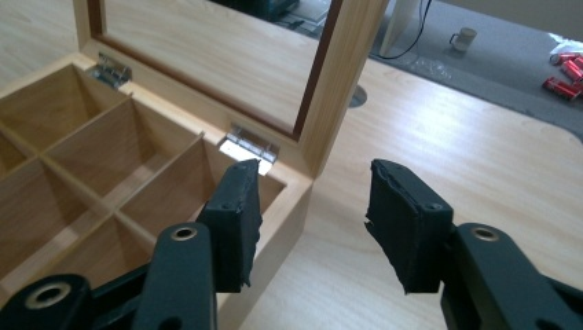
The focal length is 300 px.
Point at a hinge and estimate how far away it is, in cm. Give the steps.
Position in the image: (110, 72)
Edge pixels: (104, 83), (116, 61)
Apparent size = sqrt((116 - 104)^2 + (83 - 61)^2) = 25 px
Real size: about 1.9 cm
Distance from the camera = focal length * real size / apparent size = 300 * 1.9 / 25 = 22.8 cm
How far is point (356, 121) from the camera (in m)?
0.322
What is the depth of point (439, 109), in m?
0.343
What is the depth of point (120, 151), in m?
0.234
